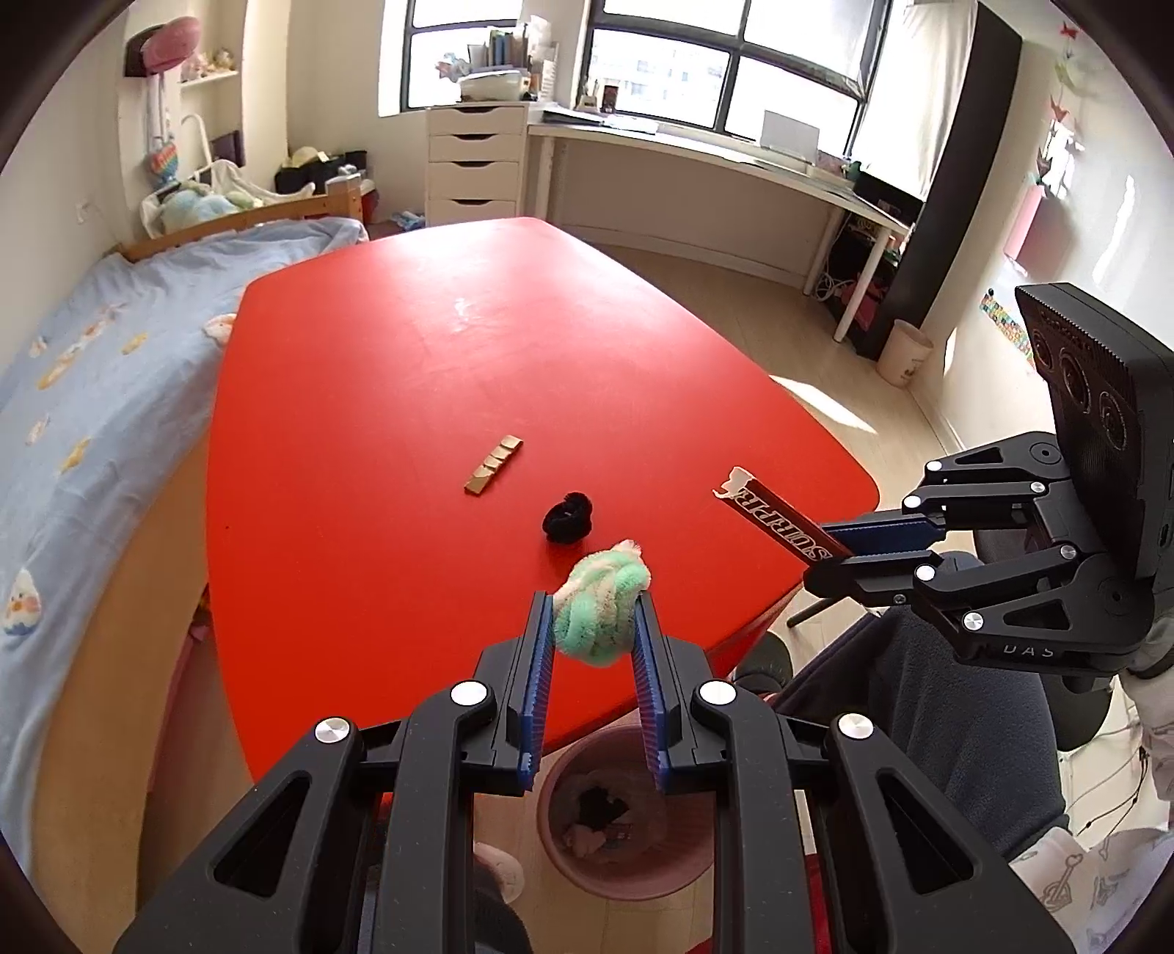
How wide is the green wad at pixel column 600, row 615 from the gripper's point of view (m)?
0.020 meters
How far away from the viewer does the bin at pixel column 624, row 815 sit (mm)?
531 millimeters
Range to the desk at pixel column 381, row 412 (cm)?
33.6 centimeters
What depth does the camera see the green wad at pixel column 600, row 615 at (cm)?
11.0 centimeters
